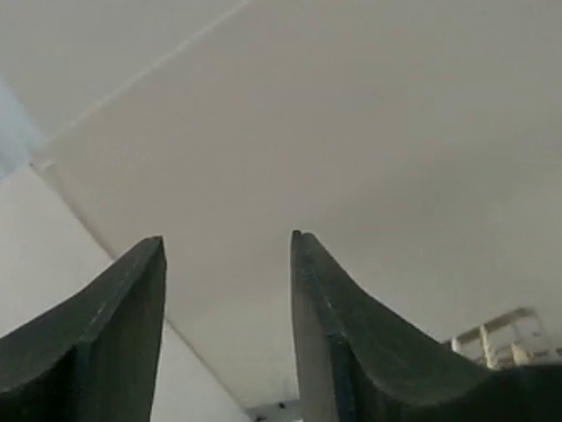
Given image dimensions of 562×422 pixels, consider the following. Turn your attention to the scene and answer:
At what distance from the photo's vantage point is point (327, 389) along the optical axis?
8.0 cm

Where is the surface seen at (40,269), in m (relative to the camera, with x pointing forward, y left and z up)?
(0.960, 0.353, -0.086)

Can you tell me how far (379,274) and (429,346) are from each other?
81.0 cm

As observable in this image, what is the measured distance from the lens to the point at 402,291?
2.914 feet

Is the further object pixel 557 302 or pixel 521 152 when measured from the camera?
pixel 557 302

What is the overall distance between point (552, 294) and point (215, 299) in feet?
1.60

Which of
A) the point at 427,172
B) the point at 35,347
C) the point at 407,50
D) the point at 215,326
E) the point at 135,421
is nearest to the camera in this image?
the point at 35,347

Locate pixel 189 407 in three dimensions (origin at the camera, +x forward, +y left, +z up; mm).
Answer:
(1077, 149, -316)

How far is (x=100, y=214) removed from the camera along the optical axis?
104.4 cm

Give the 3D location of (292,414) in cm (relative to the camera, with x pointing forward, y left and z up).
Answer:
(105.3, -1.7, -31.7)

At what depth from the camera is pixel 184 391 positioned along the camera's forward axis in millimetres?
1079

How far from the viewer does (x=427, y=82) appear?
2.379 ft

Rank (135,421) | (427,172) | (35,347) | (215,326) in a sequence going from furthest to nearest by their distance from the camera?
(215,326) > (427,172) > (135,421) > (35,347)

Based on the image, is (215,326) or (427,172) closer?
(427,172)

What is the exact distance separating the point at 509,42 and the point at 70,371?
26.50 inches

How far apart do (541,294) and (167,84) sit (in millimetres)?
536

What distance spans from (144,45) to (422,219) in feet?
1.40

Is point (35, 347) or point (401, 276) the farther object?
point (401, 276)

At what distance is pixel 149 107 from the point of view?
0.89 metres

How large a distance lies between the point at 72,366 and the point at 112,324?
15 mm

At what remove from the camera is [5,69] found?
98.2 cm

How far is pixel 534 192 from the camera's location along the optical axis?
2.443 feet

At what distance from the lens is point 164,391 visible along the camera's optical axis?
105.3cm
